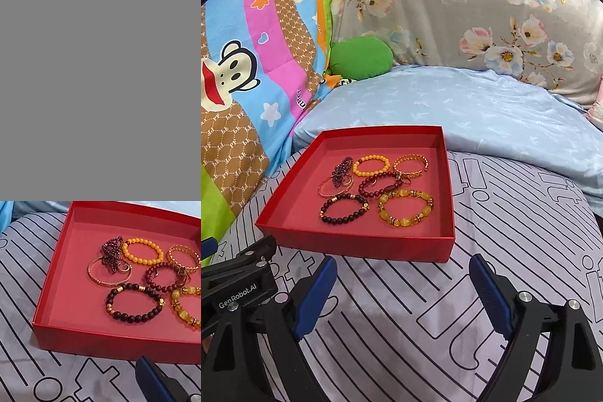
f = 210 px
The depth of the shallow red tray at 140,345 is 168 mm.
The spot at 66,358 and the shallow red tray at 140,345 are 73 mm apart.
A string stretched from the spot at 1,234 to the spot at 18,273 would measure 117 mm.
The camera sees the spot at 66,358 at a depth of 193 mm.
